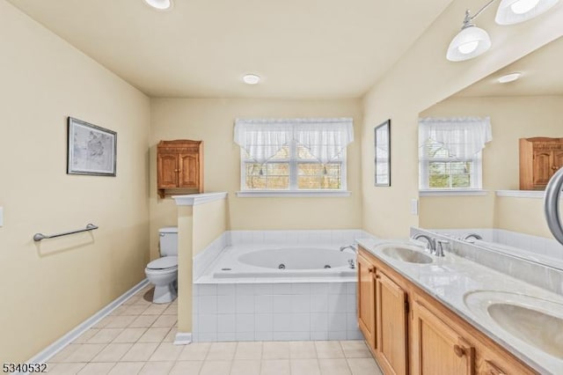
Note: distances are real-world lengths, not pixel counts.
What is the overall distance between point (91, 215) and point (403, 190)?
2.90m

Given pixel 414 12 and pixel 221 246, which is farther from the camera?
pixel 221 246

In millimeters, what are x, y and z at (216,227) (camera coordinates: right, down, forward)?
(-733, 454, 3004)

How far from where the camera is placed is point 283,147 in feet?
11.7

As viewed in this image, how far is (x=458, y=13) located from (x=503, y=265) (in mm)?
1539

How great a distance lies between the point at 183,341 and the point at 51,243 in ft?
4.21

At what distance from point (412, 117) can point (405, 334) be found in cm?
168

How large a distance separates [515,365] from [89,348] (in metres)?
2.69

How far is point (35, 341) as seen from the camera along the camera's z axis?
6.23 ft

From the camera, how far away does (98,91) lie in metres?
2.59

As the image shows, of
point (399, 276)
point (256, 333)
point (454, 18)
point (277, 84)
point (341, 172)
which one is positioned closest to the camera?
point (399, 276)

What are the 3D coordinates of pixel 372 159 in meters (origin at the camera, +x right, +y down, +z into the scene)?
(1.08, -0.33, 3.16)

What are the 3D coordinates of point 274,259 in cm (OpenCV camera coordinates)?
(-9, 88, 326)

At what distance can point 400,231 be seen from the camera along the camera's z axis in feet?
7.97

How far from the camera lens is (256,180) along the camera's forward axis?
358cm

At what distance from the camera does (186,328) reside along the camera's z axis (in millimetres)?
2205

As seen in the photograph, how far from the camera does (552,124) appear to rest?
1.20m

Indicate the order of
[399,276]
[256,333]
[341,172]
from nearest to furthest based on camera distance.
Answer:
[399,276], [256,333], [341,172]

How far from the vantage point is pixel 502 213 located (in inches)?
56.2

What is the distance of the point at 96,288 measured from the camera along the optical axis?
8.29 ft

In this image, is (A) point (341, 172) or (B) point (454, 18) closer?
(B) point (454, 18)

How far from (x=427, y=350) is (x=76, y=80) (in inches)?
124

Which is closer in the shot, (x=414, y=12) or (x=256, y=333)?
(x=414, y=12)
